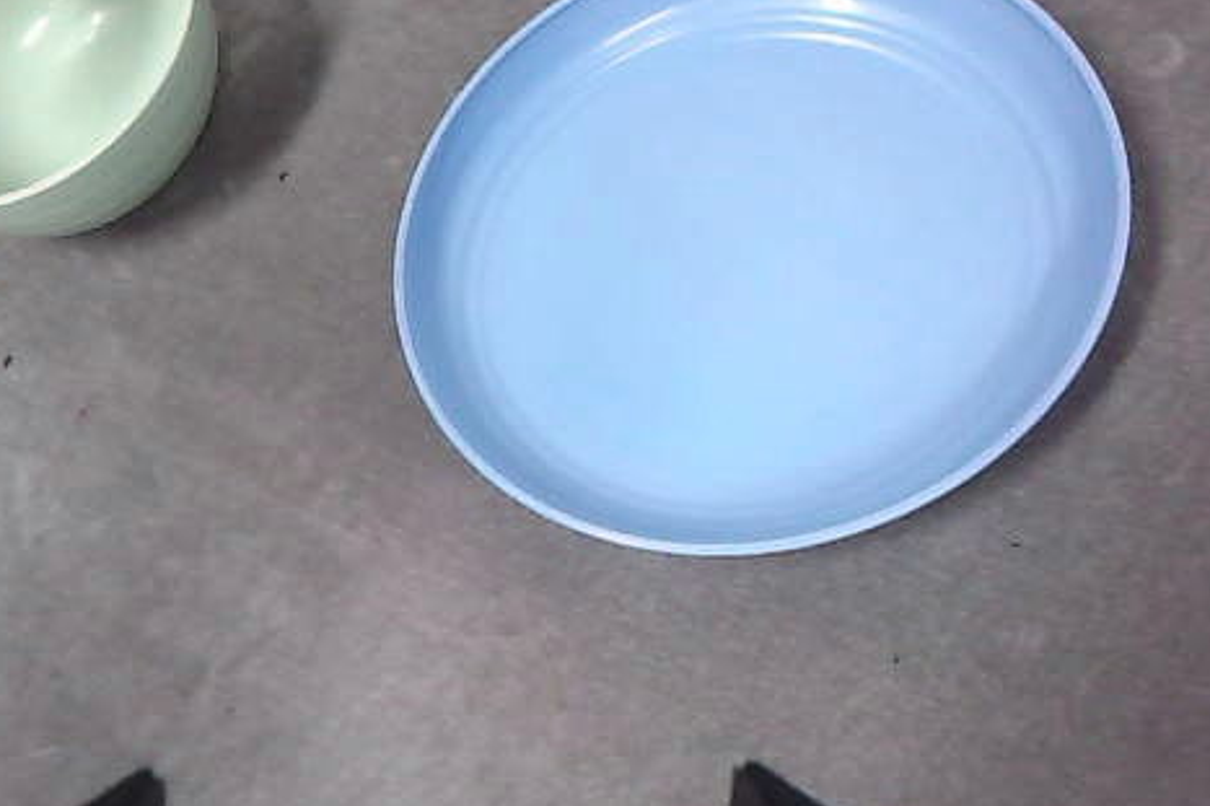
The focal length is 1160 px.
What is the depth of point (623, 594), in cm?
33.3
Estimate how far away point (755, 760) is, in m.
0.307
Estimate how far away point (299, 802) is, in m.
0.342
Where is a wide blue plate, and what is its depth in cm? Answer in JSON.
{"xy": [765, 229], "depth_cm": 35.3}
